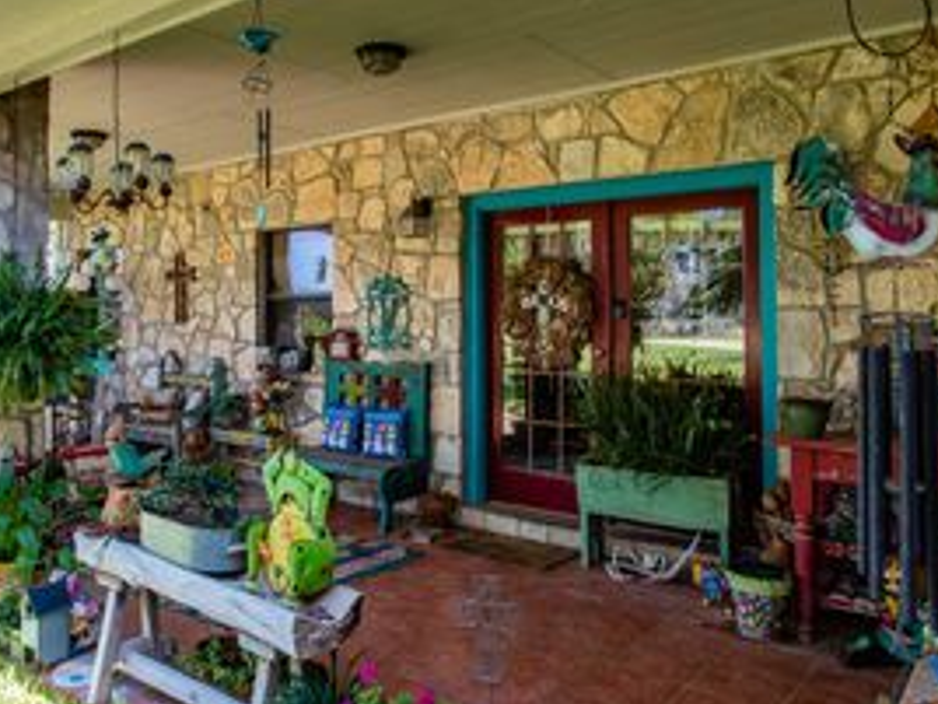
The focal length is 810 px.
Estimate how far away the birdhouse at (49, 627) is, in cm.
306.0
